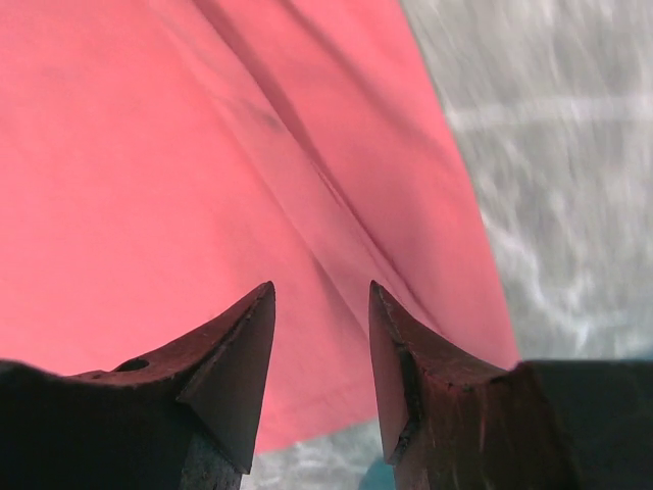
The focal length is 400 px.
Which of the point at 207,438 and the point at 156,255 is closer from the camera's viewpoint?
the point at 207,438

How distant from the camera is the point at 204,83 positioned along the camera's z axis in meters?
0.14

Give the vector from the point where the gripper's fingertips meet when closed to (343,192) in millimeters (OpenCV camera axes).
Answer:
(9, -40, 19)

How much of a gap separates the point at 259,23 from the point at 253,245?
0.298ft

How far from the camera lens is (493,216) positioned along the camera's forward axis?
18.5cm

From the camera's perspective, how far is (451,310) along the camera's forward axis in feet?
0.64

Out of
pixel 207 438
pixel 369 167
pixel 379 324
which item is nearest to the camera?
pixel 207 438

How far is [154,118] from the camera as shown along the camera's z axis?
15.2 centimetres

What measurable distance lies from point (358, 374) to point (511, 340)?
0.09 m

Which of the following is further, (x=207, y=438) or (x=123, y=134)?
(x=123, y=134)

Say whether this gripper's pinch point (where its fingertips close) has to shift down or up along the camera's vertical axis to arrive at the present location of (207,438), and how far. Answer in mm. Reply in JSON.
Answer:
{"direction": "down", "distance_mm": 18}

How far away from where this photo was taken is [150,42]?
138 mm

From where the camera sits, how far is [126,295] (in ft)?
0.64

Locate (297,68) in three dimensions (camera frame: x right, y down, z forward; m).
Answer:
(-0.013, -0.062, 0.143)

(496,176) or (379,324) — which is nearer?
(379,324)

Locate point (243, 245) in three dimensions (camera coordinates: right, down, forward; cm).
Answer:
(-4.2, 0.1, 18.4)

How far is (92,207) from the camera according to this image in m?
0.17

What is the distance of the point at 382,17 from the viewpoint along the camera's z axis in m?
0.13

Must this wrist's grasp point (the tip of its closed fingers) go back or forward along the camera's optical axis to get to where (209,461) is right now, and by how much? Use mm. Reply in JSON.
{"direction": "back", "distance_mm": 73}

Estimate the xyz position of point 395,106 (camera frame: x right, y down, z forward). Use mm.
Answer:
(22, -50, 147)

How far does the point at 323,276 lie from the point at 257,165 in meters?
0.06

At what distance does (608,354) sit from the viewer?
0.779 feet

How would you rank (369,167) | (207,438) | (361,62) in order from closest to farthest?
(207,438) → (361,62) → (369,167)

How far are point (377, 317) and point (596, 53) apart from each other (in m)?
0.13

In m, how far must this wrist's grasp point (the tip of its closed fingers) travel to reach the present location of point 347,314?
0.06

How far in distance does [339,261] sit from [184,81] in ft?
0.31

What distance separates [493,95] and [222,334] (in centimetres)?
13.5
